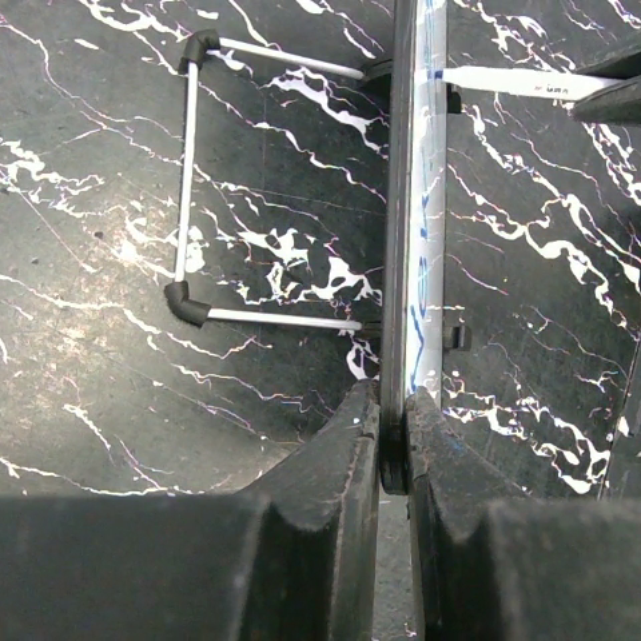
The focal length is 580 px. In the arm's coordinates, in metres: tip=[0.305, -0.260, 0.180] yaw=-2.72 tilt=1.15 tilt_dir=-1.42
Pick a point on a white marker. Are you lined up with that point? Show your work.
White marker: pixel (554, 86)
Spot straight below the gripper: (229, 417)
Gap right in the image ≈ 0.089 m
Gap up in the image ≈ 0.132 m
Image right, in the arm's axes = (cos(yaw), sin(yaw)) = (cos(-2.72), sin(-2.72)) = (-0.912, -0.409)
Image up, in the arm's axes = (-sin(yaw), cos(yaw)) = (0.409, -0.912)
Move = gap right × image right + gap up × image up = 0.089 × (-0.912, -0.409) + 0.132 × (0.409, -0.912) = (-0.027, -0.157) m
Target = tip + move = (0.305, -0.260) + (-0.027, -0.157) = (0.278, -0.417) m
Distance to move = √((-0.027)² + (-0.157)²) = 0.159 m
Lined up (within 0.02 m)? 0.159 ≥ 0.02, so no
